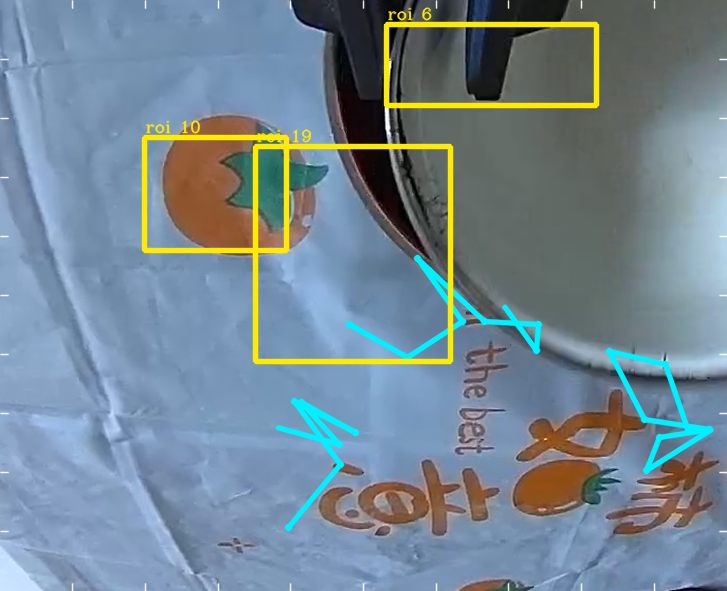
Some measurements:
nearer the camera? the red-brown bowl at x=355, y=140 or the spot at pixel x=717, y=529 red-brown bowl at x=355, y=140
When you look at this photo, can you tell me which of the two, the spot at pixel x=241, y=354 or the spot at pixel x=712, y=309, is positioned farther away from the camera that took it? spot at pixel x=241, y=354
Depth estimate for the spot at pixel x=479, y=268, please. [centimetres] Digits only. 13
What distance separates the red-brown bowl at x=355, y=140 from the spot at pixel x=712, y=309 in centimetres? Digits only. 9
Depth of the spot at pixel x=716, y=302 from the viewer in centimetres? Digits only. 13
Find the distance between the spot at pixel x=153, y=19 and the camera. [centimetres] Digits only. 17
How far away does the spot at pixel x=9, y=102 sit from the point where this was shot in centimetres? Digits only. 19
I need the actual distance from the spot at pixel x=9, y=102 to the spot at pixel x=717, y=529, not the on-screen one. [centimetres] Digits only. 45
